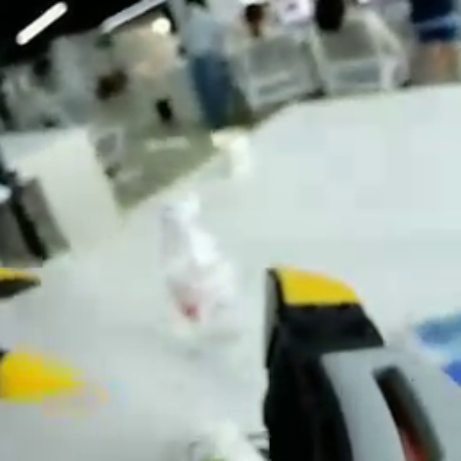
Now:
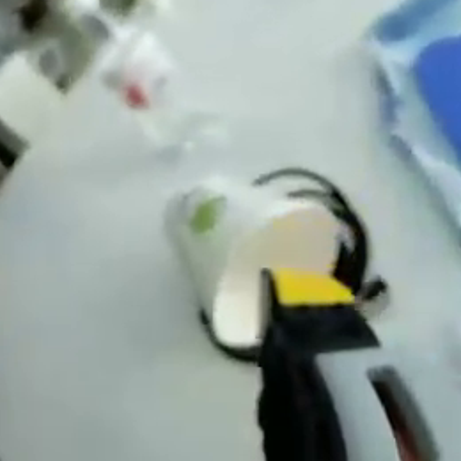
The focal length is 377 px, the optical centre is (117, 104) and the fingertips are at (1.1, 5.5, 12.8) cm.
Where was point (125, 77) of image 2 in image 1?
[187, 295]
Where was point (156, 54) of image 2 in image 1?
[226, 282]
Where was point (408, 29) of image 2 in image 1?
[443, 338]
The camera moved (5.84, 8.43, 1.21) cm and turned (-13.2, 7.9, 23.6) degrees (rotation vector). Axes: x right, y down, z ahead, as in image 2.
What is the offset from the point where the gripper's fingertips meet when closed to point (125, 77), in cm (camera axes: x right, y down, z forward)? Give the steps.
Same point in image 1: (187, 295)
Lens distortion: too large to triangulate
Estimated depth ≈ 30.8 cm
Right of the camera = (x − centre x) × depth / focal length = (125 − 117) × 30.8 / 377 = 0.7 cm
Down from the camera = (y − centre y) × depth / focal length = (77 − 104) × 30.8 / 377 = -2.2 cm
From the fingertips = (right, down, depth) − fingertips = (0.7, -2.2, 30.8) − (1.1, 5.5, 12.8) = (-0.4, -7.7, 18.0) cm
Between the fingers? no
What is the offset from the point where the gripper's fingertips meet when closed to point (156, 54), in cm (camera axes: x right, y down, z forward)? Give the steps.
Same point in image 1: (226, 282)
Lens distortion: too large to triangulate
Estimated depth ≈ 30.9 cm
Right of the camera = (x − centre x) × depth / focal length = (156 − 117) × 30.9 / 377 = 3.2 cm
Down from the camera = (y − centre y) × depth / focal length = (54 − 104) × 30.9 / 377 = -4.1 cm
From the fingertips = (right, down, depth) − fingertips = (3.2, -4.1, 30.9) − (1.1, 5.5, 12.8) = (2.1, -9.6, 18.1) cm
Between the fingers? no
